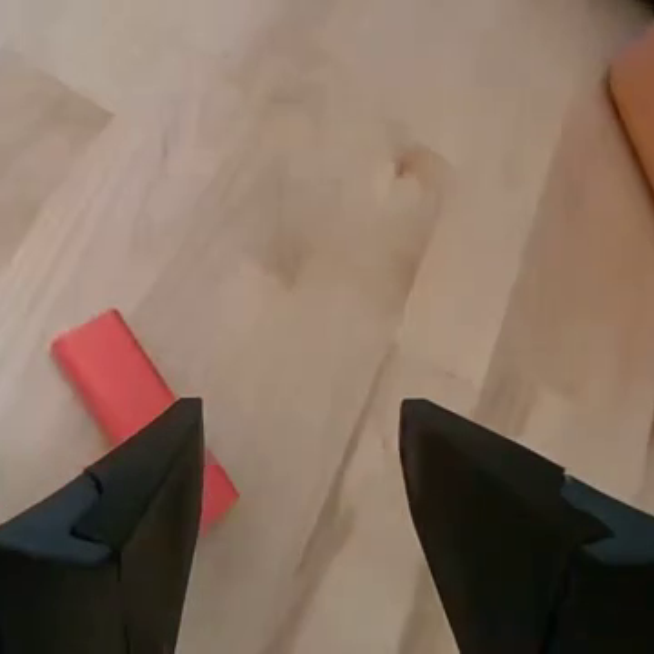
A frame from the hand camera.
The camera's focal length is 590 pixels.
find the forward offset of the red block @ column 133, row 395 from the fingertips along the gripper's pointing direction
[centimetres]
around 7.7 centimetres

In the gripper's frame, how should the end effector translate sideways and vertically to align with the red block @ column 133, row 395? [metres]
0.047 metres to the left; 0.029 metres down

